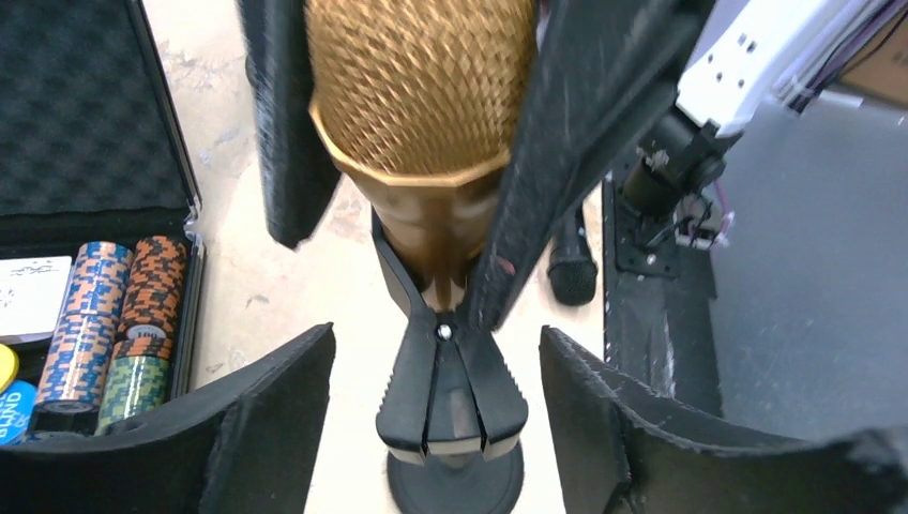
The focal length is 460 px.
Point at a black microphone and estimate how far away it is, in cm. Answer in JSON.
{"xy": [572, 267], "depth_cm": 44.4}
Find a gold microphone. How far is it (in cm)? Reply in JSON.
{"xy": [424, 61], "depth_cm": 7.5}
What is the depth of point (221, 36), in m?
0.610
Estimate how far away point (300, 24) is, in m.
0.091
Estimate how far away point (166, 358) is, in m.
0.362
